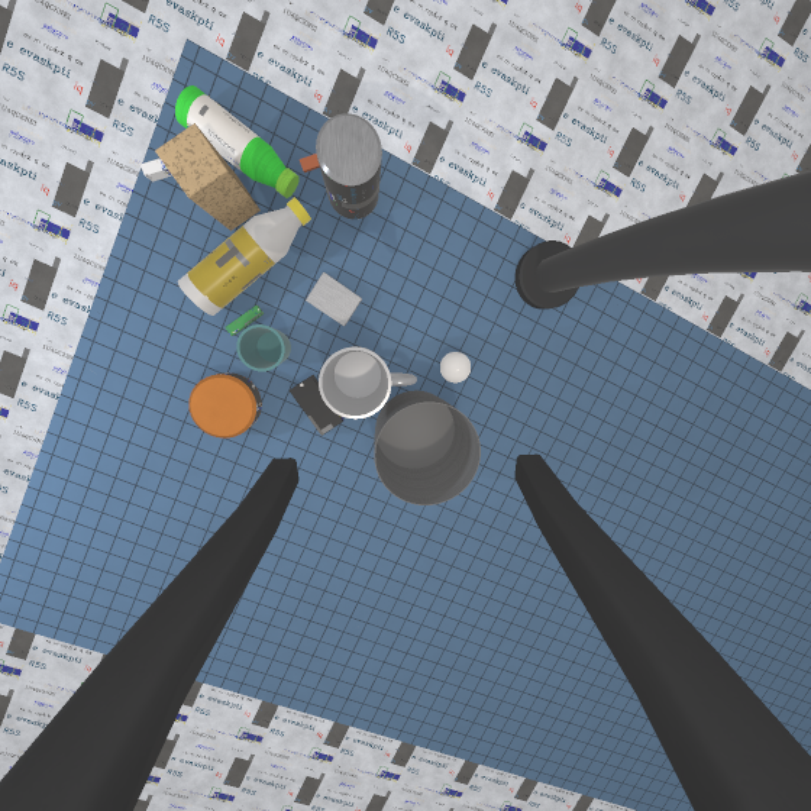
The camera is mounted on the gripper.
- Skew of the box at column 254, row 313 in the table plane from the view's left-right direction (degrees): 35
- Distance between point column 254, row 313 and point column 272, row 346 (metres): 0.048
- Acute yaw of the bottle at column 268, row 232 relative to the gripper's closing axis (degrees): 38
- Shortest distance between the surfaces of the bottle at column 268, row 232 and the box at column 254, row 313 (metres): 0.020
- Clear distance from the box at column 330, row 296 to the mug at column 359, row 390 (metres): 0.031
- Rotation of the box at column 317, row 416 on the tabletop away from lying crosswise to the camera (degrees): 57
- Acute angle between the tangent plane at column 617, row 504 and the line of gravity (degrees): 90
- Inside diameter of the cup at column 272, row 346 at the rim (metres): 0.049
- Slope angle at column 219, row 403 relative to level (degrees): 0
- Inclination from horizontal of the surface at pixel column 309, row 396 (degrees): 0
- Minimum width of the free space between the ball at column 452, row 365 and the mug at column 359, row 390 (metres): 0.044
